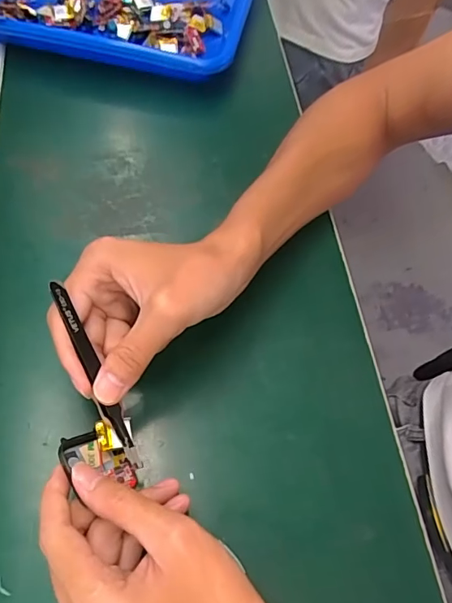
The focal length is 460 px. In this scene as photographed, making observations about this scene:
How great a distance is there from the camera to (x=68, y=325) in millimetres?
257

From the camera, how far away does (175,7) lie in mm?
521

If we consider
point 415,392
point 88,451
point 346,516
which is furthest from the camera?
point 415,392

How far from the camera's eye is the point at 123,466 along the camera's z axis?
0.251m

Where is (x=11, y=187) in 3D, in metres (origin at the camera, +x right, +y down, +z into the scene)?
(-0.189, -0.097, 0.390)

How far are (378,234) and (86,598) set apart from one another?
1376mm

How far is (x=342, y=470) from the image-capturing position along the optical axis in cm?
30.5

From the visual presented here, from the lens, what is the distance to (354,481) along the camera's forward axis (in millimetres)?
303

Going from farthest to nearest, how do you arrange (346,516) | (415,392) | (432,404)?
1. (415,392)
2. (432,404)
3. (346,516)

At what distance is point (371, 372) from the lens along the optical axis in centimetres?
35.2

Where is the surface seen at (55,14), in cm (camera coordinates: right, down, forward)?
(-18.4, -29.7, 50.2)

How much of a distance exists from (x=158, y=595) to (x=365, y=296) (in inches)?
45.81

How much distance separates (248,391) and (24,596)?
0.193 metres

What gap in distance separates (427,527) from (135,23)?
579 millimetres

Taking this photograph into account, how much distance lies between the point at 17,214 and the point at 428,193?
52.66 inches

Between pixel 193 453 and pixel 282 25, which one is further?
pixel 282 25

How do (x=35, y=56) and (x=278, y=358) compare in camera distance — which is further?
(x=35, y=56)

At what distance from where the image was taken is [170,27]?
509 millimetres

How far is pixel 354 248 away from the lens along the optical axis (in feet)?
4.530

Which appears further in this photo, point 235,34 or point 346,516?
point 235,34

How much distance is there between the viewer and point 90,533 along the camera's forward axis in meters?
0.225

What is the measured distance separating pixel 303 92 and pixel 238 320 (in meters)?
0.651

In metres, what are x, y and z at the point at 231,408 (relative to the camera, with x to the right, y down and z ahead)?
(0.002, 0.077, 0.316)
